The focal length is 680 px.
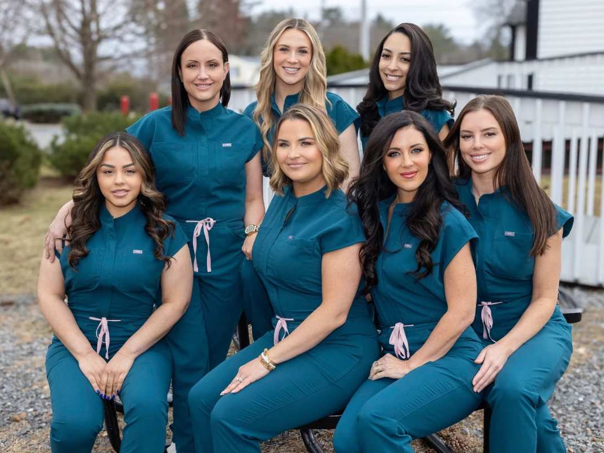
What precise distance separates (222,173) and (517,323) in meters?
1.40

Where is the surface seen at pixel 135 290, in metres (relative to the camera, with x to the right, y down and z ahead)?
(-0.68, 0.26, 2.75)

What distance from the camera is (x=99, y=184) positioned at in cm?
279

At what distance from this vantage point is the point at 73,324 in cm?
273

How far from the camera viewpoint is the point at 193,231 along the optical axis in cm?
304

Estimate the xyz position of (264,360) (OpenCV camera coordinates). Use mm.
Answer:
(-139, 499, 2519)

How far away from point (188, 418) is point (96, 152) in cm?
121

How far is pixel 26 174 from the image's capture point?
1049 centimetres

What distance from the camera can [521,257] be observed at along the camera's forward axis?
265cm

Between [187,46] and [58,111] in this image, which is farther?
[58,111]

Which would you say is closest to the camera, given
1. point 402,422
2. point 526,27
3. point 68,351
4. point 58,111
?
point 402,422

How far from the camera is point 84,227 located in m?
2.75

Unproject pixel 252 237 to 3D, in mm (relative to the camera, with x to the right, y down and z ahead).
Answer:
(-220, 49, 2975)

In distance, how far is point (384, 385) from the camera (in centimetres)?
249

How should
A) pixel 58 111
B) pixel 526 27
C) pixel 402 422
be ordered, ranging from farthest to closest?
pixel 58 111, pixel 526 27, pixel 402 422

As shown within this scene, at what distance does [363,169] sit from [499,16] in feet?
143

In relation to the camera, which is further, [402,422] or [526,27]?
[526,27]

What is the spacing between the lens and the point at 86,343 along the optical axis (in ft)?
8.87

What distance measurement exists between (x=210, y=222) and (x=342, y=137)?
2.53 ft

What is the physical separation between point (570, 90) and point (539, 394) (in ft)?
39.8

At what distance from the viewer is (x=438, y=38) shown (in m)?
50.1

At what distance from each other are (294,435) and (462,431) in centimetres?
90

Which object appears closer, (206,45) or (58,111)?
(206,45)
